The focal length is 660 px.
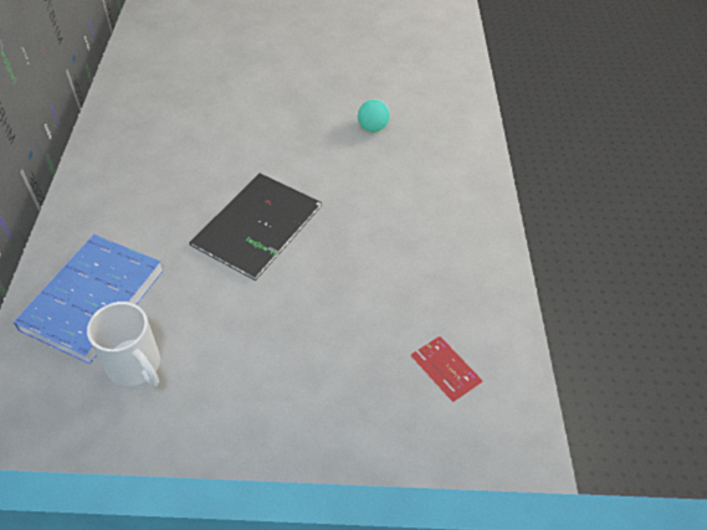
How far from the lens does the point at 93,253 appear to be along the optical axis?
0.94m

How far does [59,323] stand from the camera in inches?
33.85

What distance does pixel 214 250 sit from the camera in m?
0.97

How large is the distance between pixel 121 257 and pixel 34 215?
0.27m

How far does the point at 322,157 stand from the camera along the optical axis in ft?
3.68

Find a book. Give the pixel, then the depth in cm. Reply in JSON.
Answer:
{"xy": [86, 293], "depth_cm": 89.2}

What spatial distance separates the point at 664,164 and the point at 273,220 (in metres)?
1.92

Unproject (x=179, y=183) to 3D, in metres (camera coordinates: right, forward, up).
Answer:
(-0.286, 1.066, 0.135)

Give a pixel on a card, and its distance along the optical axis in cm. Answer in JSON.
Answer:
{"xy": [446, 369], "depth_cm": 87.5}

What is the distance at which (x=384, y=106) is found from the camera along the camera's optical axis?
3.714ft

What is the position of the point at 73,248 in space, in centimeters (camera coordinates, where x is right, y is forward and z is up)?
(-42.2, 96.9, 2.5)

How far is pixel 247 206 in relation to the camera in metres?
1.03

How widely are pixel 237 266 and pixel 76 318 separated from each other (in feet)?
0.77

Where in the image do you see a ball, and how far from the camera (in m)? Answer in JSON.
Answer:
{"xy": [373, 116], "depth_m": 1.122}

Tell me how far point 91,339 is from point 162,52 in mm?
728

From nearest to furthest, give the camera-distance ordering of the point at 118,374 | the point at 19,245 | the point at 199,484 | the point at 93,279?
the point at 199,484 → the point at 118,374 → the point at 93,279 → the point at 19,245

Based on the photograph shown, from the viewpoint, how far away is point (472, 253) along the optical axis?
1.00m

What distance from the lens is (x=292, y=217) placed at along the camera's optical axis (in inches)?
40.08

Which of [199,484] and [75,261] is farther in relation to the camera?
[75,261]

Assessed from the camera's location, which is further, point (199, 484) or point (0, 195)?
point (0, 195)
